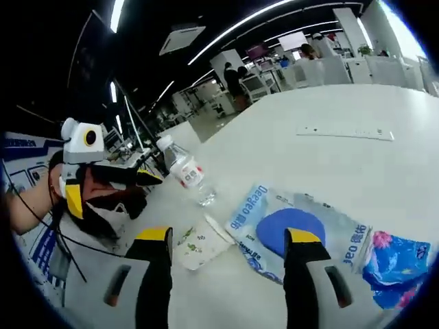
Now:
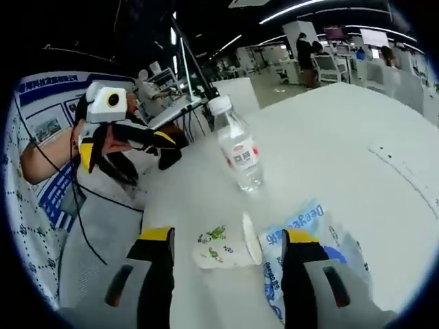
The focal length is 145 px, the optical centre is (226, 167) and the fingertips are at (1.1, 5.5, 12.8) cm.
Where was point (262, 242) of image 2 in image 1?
[229, 230]
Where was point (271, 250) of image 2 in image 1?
[239, 233]
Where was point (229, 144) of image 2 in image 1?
[178, 168]
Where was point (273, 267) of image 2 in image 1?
[246, 244]
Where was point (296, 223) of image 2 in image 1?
[248, 205]
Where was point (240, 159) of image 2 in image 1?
[189, 177]
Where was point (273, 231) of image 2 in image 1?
[234, 218]
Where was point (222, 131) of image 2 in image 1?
[172, 164]
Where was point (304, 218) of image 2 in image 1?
[253, 199]
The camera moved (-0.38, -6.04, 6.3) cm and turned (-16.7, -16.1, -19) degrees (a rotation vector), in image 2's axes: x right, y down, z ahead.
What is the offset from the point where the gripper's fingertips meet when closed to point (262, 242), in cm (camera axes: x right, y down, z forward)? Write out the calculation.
Same point in image 1: (229, 230)
Lens distortion: too large to triangulate
Estimated depth: about 17.7 cm
Right of the camera: about 5.0 cm
Down from the camera: about 10.4 cm
Offset = (right, down, depth) - fingertips = (5.0, 10.4, 17.7) - (1.1, 5.5, 12.8) = (3.9, 4.9, 4.9) cm
Between the fingers? no
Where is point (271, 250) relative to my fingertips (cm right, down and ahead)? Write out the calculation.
Same point in image 1: (239, 233)
Lens distortion: too large to triangulate
Estimated depth: about 16.5 cm
Right of the camera: about 6.0 cm
Down from the camera: about 11.2 cm
Offset = (right, down, depth) - fingertips = (6.0, 11.2, 16.5) - (1.1, 5.5, 12.8) = (4.9, 5.7, 3.7) cm
Between the fingers? no
